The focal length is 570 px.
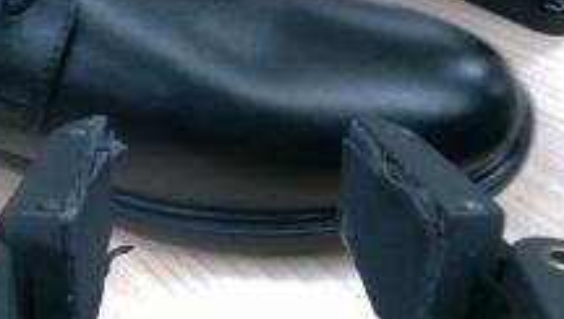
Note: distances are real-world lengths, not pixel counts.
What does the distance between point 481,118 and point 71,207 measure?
0.124 meters

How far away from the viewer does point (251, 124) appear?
147 mm

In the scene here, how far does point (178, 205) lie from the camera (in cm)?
16.6

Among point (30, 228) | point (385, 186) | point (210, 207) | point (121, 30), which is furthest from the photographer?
point (210, 207)

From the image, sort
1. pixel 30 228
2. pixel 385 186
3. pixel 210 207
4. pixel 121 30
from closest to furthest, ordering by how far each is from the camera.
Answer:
pixel 30 228
pixel 385 186
pixel 121 30
pixel 210 207

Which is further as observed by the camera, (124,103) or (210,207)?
(210,207)

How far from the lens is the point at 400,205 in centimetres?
8.4

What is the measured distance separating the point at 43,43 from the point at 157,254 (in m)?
0.081

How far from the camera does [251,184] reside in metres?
0.156

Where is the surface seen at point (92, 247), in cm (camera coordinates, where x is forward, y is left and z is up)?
(7.8, 2.7, -1.3)

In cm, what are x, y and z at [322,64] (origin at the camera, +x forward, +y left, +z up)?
(15.5, -1.0, 2.5)

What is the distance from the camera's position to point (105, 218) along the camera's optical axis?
0.282ft

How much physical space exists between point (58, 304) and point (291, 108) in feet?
0.297

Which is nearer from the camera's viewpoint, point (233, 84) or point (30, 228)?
point (30, 228)

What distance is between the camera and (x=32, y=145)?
152mm

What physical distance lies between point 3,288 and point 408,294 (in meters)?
0.054

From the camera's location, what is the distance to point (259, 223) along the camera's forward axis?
169mm

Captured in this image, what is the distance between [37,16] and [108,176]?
67 mm

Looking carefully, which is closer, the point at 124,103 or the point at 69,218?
the point at 69,218

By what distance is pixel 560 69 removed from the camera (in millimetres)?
225

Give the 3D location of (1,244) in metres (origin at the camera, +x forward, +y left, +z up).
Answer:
(0.066, 0.034, -0.011)

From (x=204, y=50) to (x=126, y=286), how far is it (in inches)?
3.20

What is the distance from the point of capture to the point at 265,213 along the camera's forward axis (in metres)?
0.167
